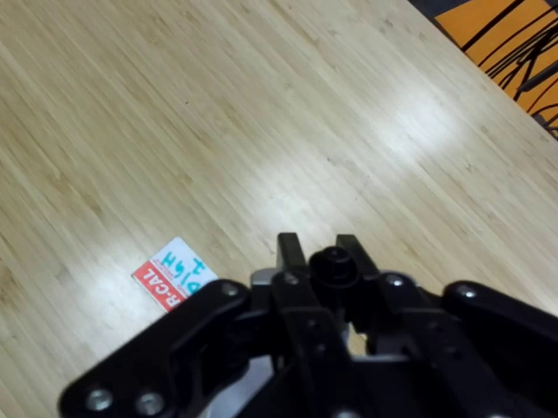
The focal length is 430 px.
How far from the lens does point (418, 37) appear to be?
40.8 centimetres

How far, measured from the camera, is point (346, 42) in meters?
0.374

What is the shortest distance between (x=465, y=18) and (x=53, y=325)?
1675 millimetres

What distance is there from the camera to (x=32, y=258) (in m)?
0.225

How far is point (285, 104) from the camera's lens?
1.065 ft

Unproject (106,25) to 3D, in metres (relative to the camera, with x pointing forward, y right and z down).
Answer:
(0.299, -0.125, -0.133)

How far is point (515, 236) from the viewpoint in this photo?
34.8 centimetres

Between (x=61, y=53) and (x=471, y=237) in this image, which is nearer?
(x=61, y=53)

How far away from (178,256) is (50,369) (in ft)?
0.290

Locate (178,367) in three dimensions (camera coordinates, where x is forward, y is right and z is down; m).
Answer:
(0.092, -0.022, 0.035)

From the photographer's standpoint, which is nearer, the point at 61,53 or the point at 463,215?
the point at 61,53

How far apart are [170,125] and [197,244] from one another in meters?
0.086

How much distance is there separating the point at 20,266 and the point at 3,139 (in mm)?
81

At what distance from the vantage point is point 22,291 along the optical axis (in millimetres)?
217

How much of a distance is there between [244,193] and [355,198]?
83mm

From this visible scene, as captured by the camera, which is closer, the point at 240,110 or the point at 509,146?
the point at 240,110

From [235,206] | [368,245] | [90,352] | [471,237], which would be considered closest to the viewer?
[90,352]

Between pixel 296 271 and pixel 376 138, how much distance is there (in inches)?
9.14

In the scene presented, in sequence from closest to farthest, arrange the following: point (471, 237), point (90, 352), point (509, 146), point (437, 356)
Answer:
point (437, 356), point (90, 352), point (471, 237), point (509, 146)

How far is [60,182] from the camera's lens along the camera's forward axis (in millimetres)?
245

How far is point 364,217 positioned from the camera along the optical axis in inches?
12.14

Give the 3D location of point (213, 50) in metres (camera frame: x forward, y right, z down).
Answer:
(0.323, -0.050, -0.121)

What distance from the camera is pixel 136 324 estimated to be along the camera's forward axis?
22.9 cm
